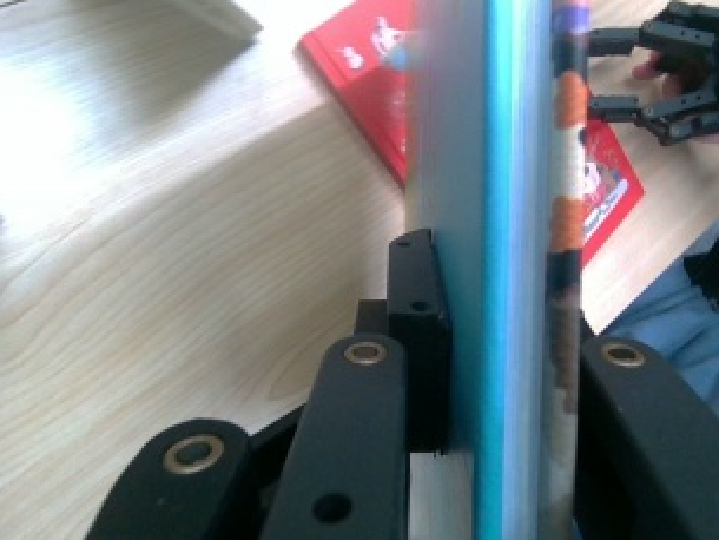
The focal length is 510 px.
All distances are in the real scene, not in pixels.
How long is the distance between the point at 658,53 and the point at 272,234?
1.104 feet

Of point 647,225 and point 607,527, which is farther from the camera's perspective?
point 647,225

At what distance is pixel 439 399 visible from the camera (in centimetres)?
8.4

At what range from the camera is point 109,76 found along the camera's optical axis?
0.26 metres

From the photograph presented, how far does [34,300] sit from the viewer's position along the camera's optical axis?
0.26m

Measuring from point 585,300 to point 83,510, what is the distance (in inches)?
13.97

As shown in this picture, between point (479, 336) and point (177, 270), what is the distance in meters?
0.24

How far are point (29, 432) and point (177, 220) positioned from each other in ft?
0.40

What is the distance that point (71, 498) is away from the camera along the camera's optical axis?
0.26 metres

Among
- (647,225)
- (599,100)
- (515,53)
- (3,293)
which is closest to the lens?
(515,53)

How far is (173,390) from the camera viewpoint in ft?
0.92

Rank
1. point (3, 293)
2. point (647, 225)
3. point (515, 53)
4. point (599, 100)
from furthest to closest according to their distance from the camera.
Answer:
point (647, 225)
point (599, 100)
point (3, 293)
point (515, 53)

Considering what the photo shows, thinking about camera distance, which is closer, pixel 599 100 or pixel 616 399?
pixel 616 399

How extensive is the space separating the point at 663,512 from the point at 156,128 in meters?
0.28

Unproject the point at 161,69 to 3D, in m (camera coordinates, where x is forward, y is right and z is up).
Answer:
(0.272, -0.101, 0.104)

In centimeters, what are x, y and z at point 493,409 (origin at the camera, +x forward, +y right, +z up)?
(6.1, 1.6, -1.7)

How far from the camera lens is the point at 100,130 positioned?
0.862 ft

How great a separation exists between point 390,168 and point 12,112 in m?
0.19

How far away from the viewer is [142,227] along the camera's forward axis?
10.70 inches

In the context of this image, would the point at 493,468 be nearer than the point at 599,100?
Yes

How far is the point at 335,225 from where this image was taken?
12.27 inches

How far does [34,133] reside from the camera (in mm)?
253

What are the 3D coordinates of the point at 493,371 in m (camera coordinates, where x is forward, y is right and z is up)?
(0.060, 0.016, -0.012)
